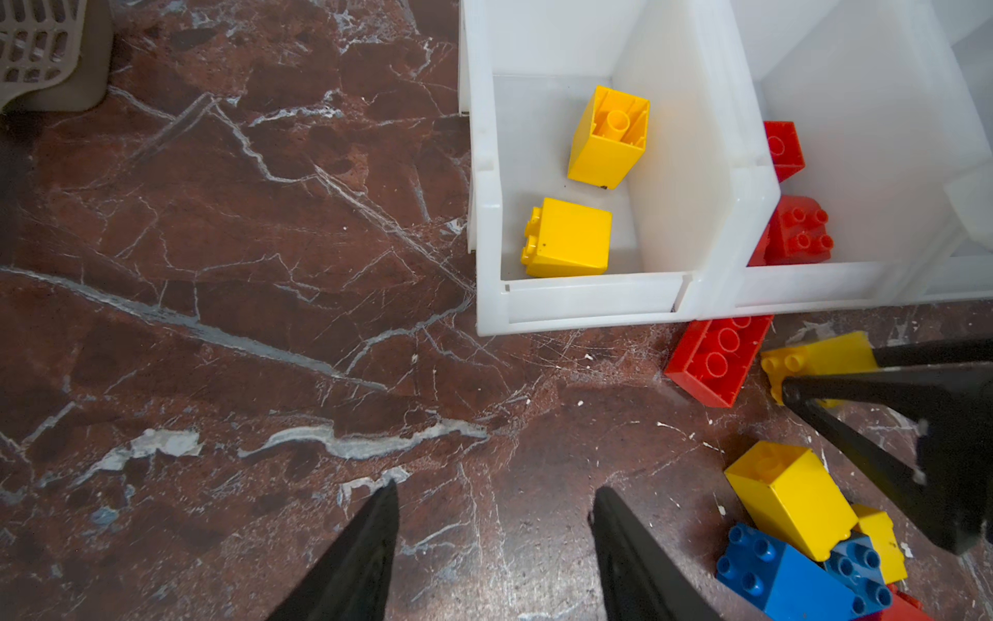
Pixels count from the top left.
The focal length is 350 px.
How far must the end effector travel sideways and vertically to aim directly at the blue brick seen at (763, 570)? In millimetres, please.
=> right 132 / down 95
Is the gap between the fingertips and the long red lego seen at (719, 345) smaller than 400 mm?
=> yes
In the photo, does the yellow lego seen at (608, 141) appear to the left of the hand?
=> no
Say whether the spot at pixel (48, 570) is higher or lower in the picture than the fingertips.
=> lower
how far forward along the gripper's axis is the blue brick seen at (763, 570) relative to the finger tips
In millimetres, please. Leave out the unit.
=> 35
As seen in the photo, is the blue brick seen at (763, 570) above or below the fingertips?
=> below
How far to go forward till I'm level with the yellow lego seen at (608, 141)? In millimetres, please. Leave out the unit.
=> 143
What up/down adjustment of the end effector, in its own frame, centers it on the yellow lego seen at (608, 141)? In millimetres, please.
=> up 79
